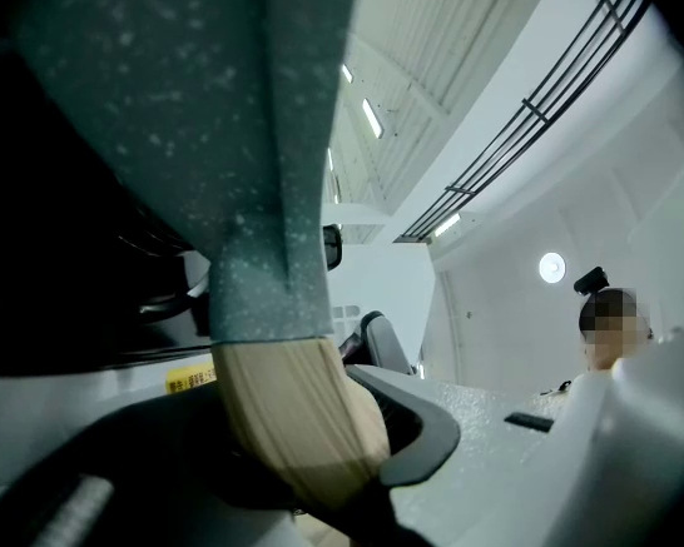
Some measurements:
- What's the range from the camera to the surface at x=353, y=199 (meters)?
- The surface at x=353, y=199 appears at a camera distance of 4.73 m.
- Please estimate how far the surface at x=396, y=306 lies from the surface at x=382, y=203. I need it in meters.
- The real-world distance between the surface at x=396, y=306 and the surface at x=382, y=203 is approximately 1.79 m.
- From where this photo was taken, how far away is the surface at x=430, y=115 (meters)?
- The surface at x=430, y=115 has a depth from the camera of 1.87 m.
